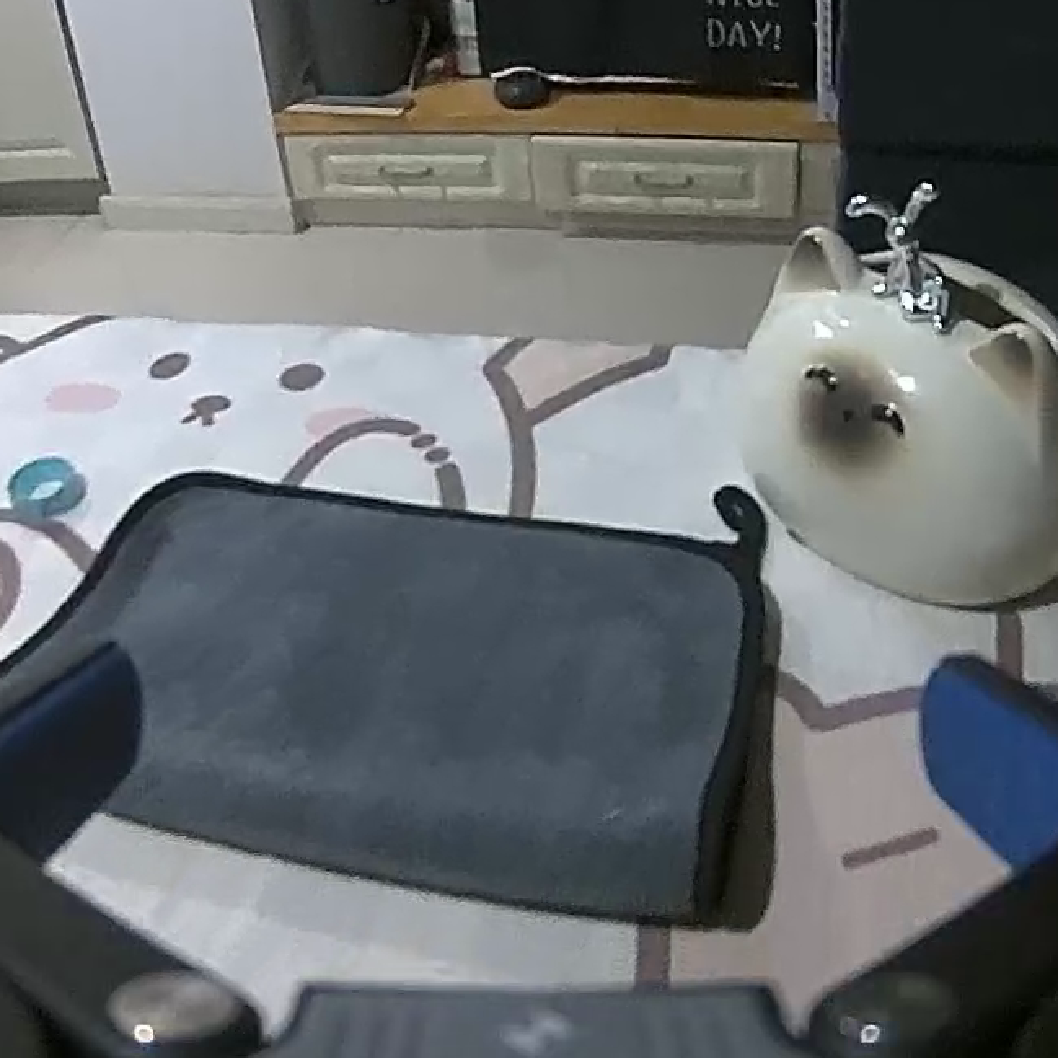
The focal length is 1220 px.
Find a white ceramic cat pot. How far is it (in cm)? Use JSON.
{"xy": [928, 431], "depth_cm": 45.3}
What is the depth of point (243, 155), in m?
2.366
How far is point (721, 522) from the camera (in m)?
0.541
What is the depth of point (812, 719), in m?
0.447
